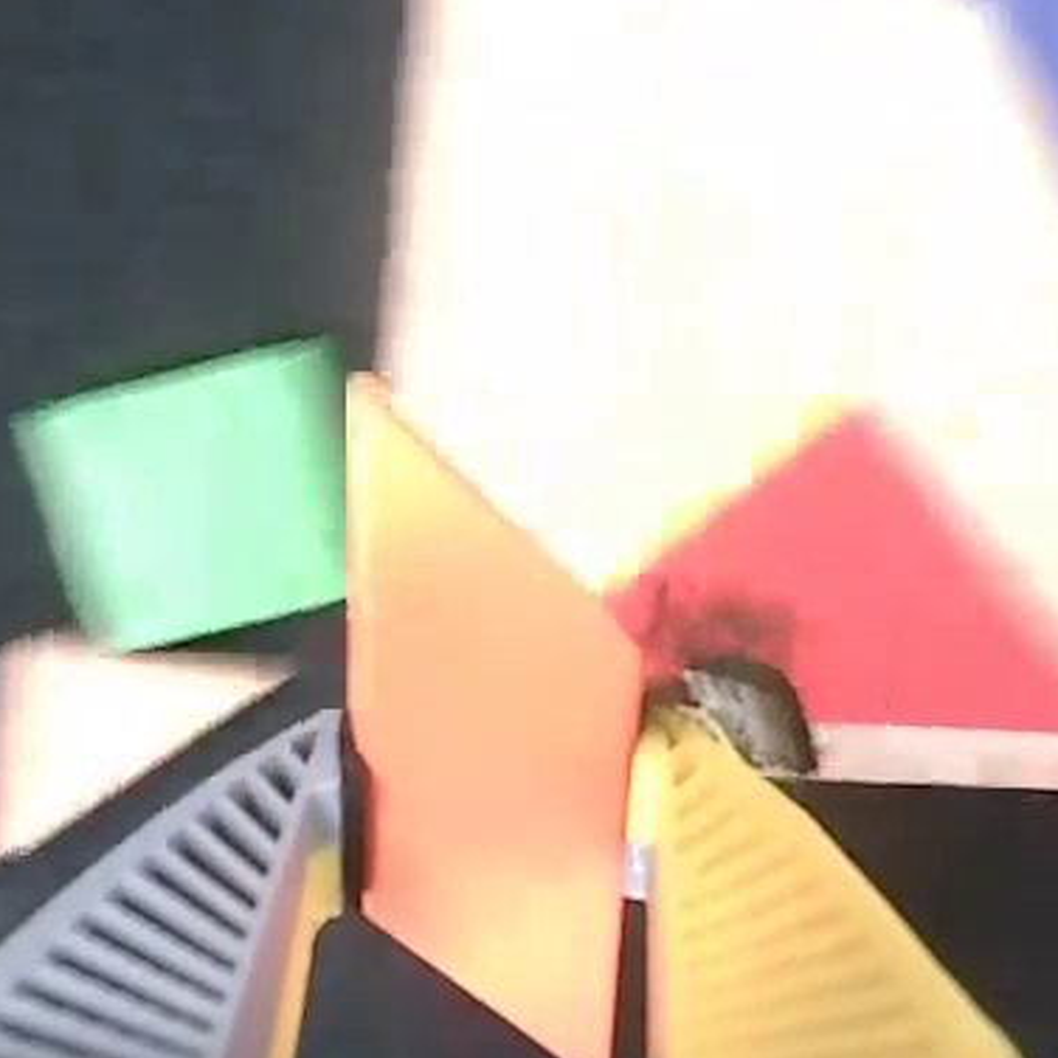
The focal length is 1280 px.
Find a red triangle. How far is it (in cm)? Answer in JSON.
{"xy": [882, 583], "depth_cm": 18.0}
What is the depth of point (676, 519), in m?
0.177
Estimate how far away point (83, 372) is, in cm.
17.1
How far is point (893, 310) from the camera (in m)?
0.168
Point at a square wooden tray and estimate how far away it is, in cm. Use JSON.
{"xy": [482, 153], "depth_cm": 15.9}
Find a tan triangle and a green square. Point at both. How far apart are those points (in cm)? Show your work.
Tan triangle: at (91, 727), depth ≈ 18.2 cm
Green square: at (187, 491), depth ≈ 16.9 cm
Difference in the image plane ≈ 3.7 cm
Depth difference = 18.2 - 16.9 = 1.3 cm
Total distance = √(difference in the image plane² + depth difference²) = √(3.7² + 1.3²) = 3.9 cm
